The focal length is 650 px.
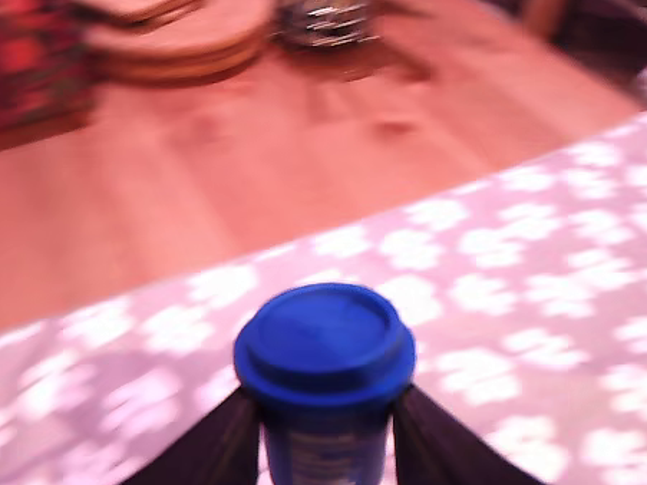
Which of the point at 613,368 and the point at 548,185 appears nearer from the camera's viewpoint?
the point at 613,368

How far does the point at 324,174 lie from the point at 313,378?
0.329 meters

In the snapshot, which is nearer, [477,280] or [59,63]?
[477,280]

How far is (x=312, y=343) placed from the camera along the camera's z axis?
11.7 cm

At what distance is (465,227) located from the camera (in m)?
0.396

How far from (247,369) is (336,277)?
0.240 meters

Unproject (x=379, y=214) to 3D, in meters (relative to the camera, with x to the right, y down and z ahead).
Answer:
(0.034, -0.017, 0.400)

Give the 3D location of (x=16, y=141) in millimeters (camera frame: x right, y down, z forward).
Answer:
(-209, -69, 435)

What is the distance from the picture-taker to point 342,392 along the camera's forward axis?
0.366ft

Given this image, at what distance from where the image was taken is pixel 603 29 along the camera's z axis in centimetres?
239.6

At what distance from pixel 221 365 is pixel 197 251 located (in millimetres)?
84

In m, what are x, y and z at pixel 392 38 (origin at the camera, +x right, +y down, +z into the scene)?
(0.062, -0.185, 0.595)

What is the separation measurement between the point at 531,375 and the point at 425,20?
415 millimetres

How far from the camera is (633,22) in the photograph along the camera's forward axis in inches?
94.72

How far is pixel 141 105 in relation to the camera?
18.91 inches

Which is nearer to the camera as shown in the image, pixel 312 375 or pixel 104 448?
pixel 312 375

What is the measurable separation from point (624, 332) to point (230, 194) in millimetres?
237

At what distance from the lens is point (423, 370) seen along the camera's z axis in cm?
31.2

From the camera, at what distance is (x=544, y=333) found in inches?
13.25

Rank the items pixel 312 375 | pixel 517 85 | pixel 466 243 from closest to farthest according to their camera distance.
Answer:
pixel 312 375 < pixel 466 243 < pixel 517 85

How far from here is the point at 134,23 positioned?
1.656 ft

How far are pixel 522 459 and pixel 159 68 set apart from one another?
382mm

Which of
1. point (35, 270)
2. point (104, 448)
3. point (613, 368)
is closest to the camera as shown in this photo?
point (104, 448)
